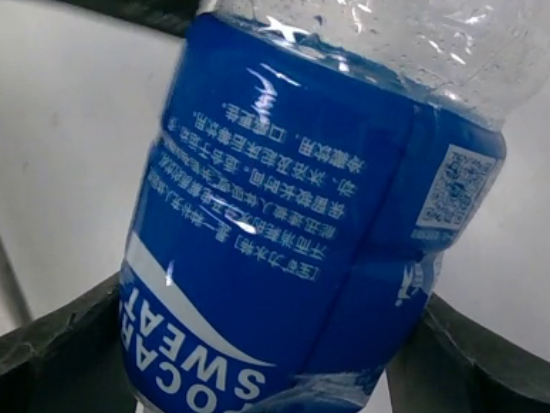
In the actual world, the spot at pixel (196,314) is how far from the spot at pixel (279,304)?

I'd say 0.015 m.

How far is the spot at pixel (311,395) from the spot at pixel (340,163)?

Best guess: 0.045 m.

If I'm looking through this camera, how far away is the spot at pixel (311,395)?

It's 0.103 m away.

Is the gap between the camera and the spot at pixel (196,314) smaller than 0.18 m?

Yes

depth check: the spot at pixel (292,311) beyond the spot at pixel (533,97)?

No

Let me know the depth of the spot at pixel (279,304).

Around 0.092 m.

